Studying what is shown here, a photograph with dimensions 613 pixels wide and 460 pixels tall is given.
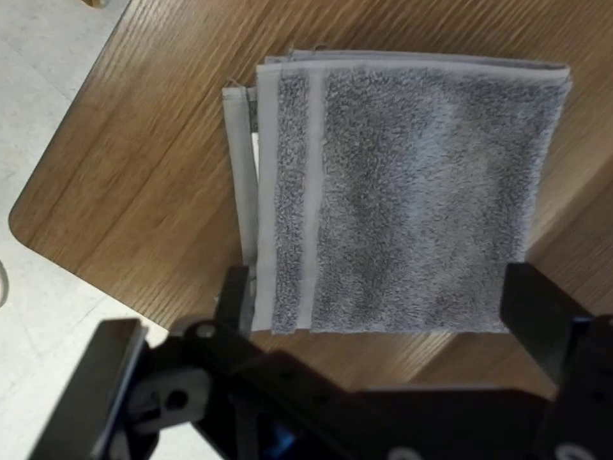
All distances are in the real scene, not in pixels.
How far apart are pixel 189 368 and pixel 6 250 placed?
46.13 inches

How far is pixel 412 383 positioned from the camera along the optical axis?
36.6 centimetres

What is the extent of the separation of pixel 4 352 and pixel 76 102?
116.3 cm

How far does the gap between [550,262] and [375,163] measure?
15.1 centimetres

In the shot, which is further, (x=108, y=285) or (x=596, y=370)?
(x=108, y=285)

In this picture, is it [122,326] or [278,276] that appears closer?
[122,326]

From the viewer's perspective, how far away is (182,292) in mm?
334

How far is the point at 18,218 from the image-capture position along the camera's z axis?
1.017 feet

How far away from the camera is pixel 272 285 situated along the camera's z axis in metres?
0.310

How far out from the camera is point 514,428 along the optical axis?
0.086 meters

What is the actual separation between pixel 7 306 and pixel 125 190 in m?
1.050

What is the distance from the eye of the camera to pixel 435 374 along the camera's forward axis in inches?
14.30

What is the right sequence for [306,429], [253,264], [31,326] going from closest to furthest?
1. [306,429]
2. [253,264]
3. [31,326]

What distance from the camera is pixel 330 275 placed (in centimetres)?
30.8

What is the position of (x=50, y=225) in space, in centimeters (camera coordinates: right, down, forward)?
(-17.1, -0.3, 31.2)

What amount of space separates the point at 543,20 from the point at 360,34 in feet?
0.343

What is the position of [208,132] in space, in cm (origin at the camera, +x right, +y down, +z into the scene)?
(-6.1, -6.1, 29.2)

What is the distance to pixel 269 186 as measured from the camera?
287 millimetres

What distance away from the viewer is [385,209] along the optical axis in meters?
0.286

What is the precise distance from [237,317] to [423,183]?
18.4cm

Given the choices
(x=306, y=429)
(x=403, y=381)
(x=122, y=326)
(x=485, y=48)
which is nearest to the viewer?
(x=306, y=429)

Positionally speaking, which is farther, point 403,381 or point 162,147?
point 403,381

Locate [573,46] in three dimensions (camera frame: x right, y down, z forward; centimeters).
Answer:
(15.5, -10.6, 27.5)
